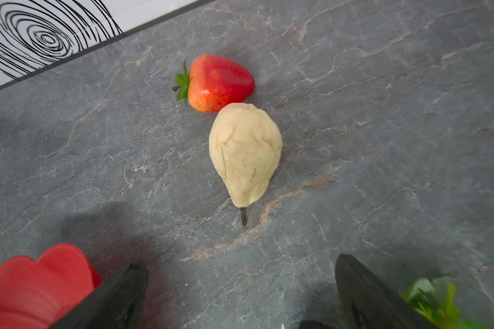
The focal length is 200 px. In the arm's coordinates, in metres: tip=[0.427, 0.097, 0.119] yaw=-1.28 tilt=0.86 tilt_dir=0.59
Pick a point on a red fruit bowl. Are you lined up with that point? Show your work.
Red fruit bowl: pixel (32, 290)
Spot straight below the gripper: (274, 246)
Error right in the image ≈ -0.267 m
Error up in the image ≈ -0.045 m
Image right, in the arm's axes = (cos(yaw), sin(yaw)) = (cos(-1.28), sin(-1.28)) = (0.287, -0.958)
Image up, in the arm's axes = (-sin(yaw), cos(yaw)) = (0.958, 0.287)
Move = error right × image right + error up × image up = -0.267 × (0.287, -0.958) + (-0.045) × (0.958, 0.287) = (-0.120, 0.243) m
Target = tip + move = (0.427, 0.097) + (-0.120, 0.243) = (0.307, 0.340) m
Distance to move = √((-0.120)² + 0.243²) = 0.271 m
Lined up (within 0.02 m)? 0.271 ≥ 0.02, so no
